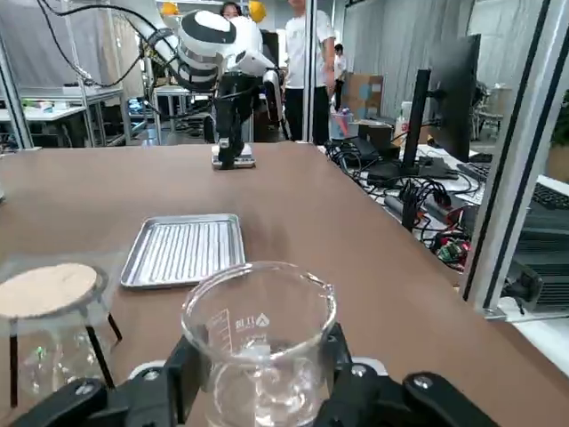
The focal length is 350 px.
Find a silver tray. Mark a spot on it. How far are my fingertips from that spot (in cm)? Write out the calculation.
Where the fingertips would meet: pixel (266, 335), depth ~ 15.6 cm
Silver tray: pixel (176, 251), depth ~ 62.2 cm
Ahead = object depth - fingertip depth = 62.2 - 15.6 = 46.6 cm
Right of the fingertips ~ -18.9 cm
Down from the fingertips ~ 1.1 cm
Distance = sqrt(ahead**2 + right**2 + down**2) = sqrt(46.6**2 + (-18.9)**2 + 1.1**2) = 50.3 cm
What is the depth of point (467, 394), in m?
0.367
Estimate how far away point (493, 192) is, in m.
0.433
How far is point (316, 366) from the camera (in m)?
0.134
